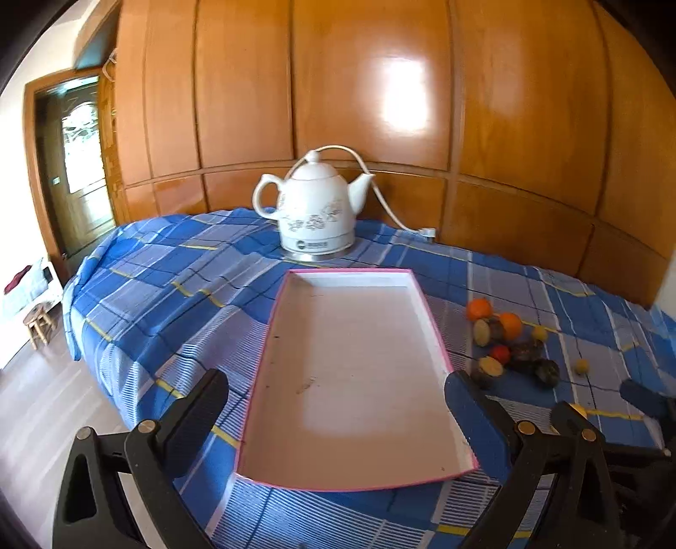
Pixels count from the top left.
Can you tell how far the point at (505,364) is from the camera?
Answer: 0.262 metres
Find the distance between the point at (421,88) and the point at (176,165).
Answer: 0.871 metres
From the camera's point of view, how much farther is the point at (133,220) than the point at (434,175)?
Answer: 0.580 metres
